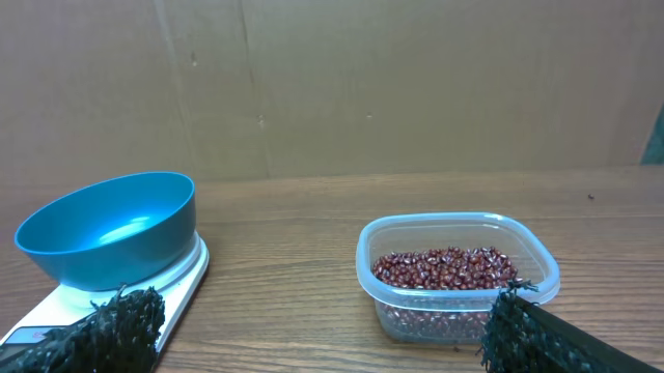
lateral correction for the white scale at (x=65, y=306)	left
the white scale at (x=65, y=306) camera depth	33.7 centimeters
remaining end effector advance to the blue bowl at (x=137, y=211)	30.5 centimeters
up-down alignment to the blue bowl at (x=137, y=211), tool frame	down 14.0 centimeters
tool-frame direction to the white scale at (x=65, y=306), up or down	down
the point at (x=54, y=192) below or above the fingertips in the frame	above
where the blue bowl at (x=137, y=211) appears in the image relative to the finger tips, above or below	above
